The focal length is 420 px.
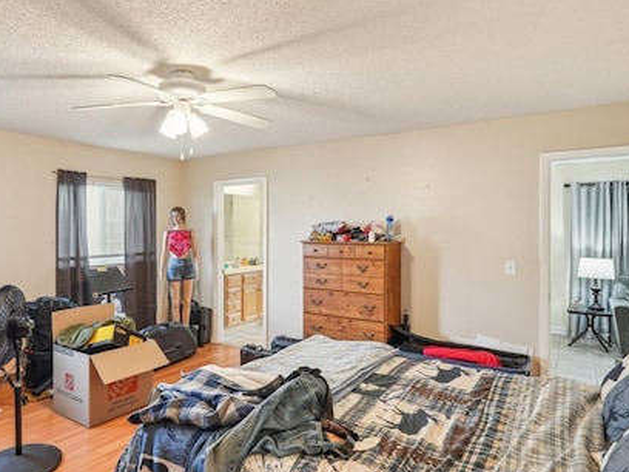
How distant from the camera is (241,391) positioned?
180 centimetres

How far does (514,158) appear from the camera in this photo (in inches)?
151

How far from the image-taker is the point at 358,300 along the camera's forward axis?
4001mm

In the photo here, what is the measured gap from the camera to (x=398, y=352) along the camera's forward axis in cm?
290

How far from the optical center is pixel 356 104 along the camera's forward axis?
3.26 m

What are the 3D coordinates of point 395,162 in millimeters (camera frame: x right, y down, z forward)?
(754, -717, 4318)

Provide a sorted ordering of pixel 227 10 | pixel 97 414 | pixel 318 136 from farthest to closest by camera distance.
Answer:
pixel 318 136 → pixel 97 414 → pixel 227 10

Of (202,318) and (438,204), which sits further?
(202,318)

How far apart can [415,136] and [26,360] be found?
13.4 feet

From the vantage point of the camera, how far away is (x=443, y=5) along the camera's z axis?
1.89 metres

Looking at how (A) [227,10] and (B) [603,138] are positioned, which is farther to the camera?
(B) [603,138]

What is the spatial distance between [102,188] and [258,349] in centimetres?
266

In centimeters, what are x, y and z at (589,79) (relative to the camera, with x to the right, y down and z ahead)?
(168, -98, 294)

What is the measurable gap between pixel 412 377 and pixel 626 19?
6.44 ft

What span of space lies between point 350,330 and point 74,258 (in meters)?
2.98

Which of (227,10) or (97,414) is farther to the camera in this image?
(97,414)

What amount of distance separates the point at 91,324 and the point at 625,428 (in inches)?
132

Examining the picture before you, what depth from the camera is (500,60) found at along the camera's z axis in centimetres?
254

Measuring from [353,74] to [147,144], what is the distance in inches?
107

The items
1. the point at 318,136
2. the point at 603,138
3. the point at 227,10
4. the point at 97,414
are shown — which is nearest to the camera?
the point at 227,10

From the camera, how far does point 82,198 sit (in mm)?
4314

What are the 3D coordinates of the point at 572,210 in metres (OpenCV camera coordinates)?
(3.32, -0.33, 6.13)

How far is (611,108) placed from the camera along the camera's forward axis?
3.55m
